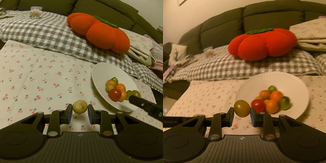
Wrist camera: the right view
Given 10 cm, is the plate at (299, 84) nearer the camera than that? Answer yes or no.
no
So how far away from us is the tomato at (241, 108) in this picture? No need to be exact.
13 cm
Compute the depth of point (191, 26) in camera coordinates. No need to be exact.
111 cm
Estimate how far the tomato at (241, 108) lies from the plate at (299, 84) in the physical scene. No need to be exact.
21 cm
